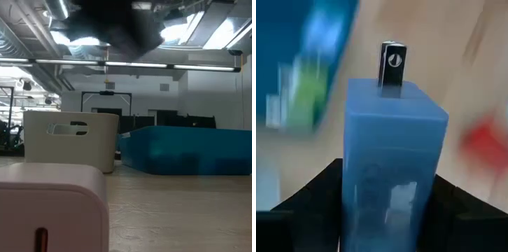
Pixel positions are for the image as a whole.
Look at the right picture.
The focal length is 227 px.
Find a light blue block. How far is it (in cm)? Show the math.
Position in the image: (394, 154)
Edges: (344, 145), (441, 148)
Apparent size = sqrt((441 - 344)^2 + (148 - 145)^2) = 97 px
True size: about 2.8 cm
Distance = focal length * true size / apparent size = 227 * 2.8 / 97 = 6.6 cm
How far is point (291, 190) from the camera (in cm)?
24.5
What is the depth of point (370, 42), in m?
0.309
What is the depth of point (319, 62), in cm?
27.5
